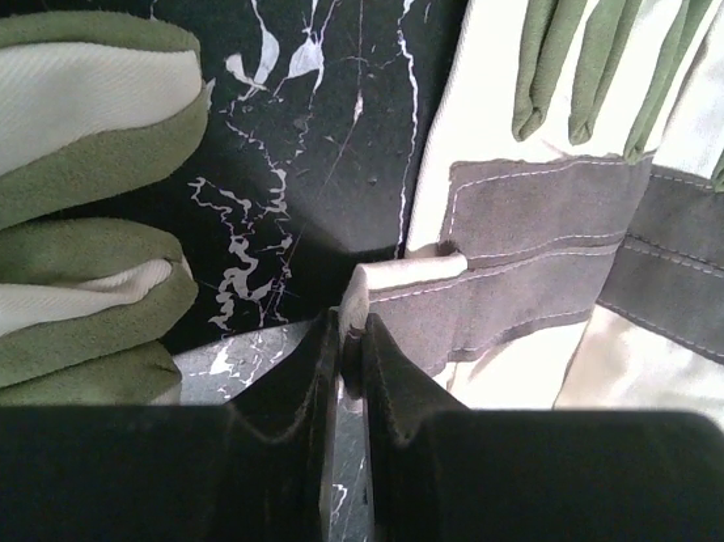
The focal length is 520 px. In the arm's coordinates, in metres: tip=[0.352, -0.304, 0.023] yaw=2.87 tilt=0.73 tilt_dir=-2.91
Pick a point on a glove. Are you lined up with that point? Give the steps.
Glove: at (72, 109)
Going straight down, the gripper lands at: (331, 307)
Gap right in the picture ≈ -0.057 m
Gap up in the picture ≈ 0.072 m
Picture right, in the arm's axes = (cos(yaw), sin(yaw)) = (cos(2.87), sin(2.87)) = (-0.963, 0.268)
Picture up, in the arm's axes = (-sin(yaw), cos(yaw)) = (-0.268, -0.963)
Move = gap right × picture right + gap up × picture up = -0.057 × (-0.963, 0.268) + 0.072 × (-0.268, -0.963) = (0.036, -0.085) m
New position = tip + move = (0.352, -0.304) + (0.036, -0.085) = (0.388, -0.389) m
Length of the move = √(0.036² + (-0.085)²) = 0.092 m
Lined up (within 0.02 m)? 0.092 ≥ 0.02, so no
